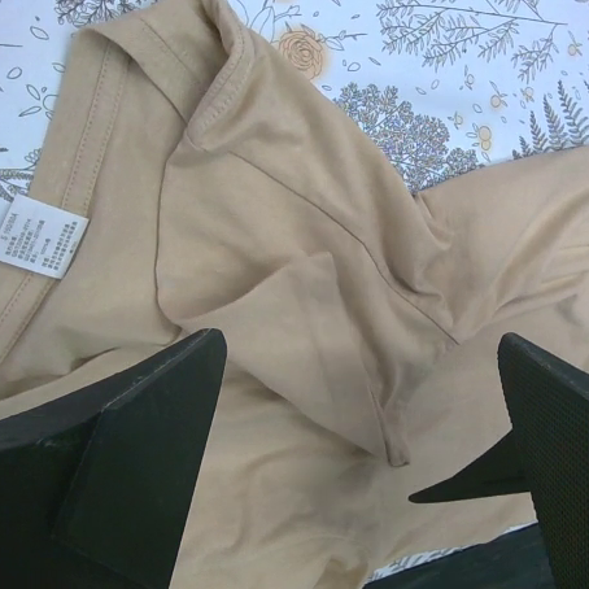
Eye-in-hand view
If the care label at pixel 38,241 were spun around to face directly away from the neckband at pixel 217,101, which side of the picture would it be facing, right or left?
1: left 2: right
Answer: 1: left
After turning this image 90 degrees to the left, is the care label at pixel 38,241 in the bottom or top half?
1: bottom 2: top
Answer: 1: bottom
